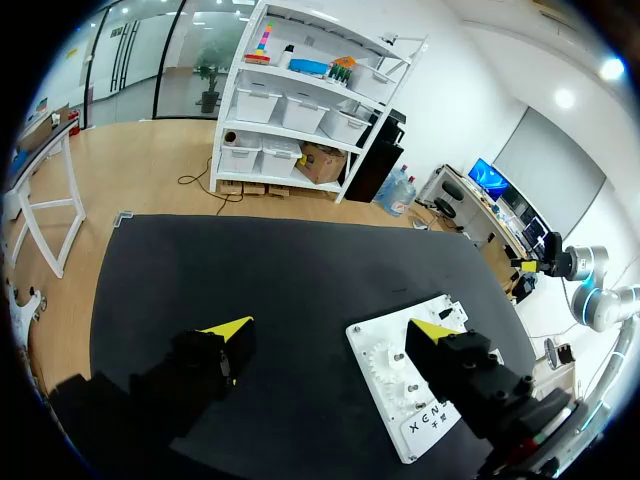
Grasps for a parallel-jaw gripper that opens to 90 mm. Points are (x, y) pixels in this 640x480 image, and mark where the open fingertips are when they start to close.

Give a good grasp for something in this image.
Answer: [[395, 406], [409, 371]]

